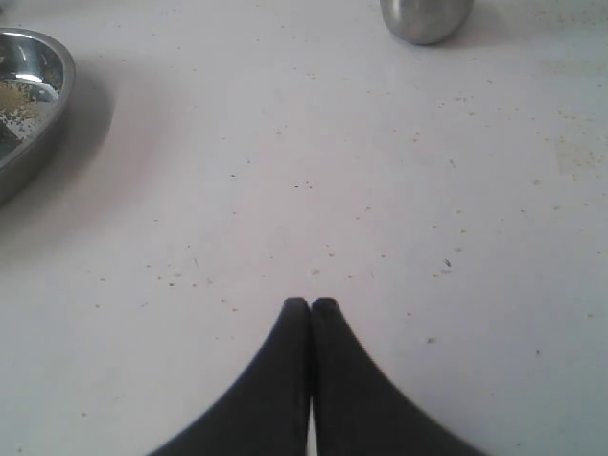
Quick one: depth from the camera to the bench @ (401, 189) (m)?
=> It's 0.259 meters away.
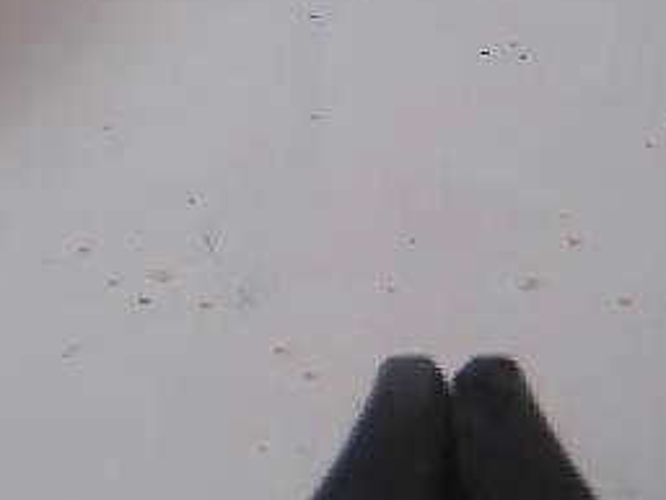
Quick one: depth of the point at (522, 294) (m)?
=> It's 0.262 meters away.
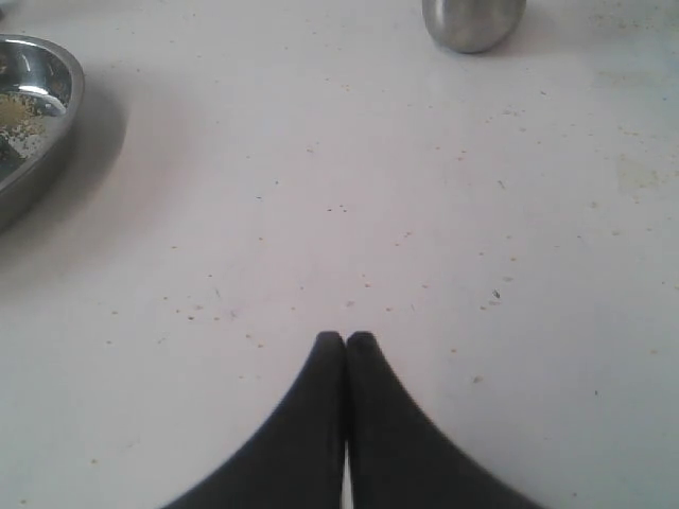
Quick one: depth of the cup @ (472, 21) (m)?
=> It's 0.332 meters away.
